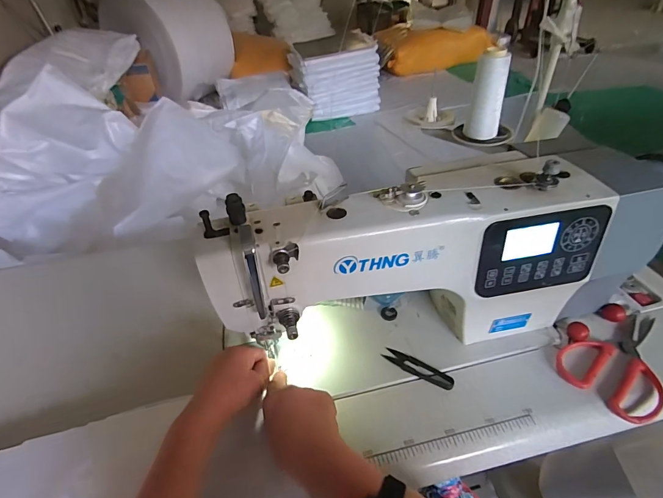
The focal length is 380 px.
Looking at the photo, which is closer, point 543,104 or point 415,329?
point 415,329

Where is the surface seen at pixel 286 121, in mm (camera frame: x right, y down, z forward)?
(-174, -487, 1444)

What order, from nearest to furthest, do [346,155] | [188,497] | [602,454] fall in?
[188,497], [602,454], [346,155]

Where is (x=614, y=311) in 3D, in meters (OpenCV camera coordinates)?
(0.418, 0.093, 0.566)

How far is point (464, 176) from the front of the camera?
0.47 metres

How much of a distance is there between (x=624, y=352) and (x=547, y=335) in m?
0.09

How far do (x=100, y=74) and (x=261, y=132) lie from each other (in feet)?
5.02

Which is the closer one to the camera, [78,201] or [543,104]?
[543,104]

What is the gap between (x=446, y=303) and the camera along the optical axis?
54.3cm

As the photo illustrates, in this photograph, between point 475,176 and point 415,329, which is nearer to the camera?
point 475,176

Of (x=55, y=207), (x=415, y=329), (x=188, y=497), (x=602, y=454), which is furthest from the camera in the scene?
(x=55, y=207)

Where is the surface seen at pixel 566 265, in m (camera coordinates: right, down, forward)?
(0.283, 0.020, 0.462)

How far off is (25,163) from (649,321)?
1.78 meters

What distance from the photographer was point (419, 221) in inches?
15.84

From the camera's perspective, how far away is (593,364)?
1.670ft

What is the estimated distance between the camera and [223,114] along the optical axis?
50.52 inches

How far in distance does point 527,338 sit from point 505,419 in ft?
0.44

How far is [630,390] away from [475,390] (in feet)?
0.62

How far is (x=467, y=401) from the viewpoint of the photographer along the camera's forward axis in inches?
18.95

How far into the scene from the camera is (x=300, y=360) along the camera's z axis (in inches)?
20.96

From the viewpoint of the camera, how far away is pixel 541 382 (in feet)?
1.62

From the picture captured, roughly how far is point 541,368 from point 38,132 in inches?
62.85

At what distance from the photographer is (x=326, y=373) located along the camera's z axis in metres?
0.52
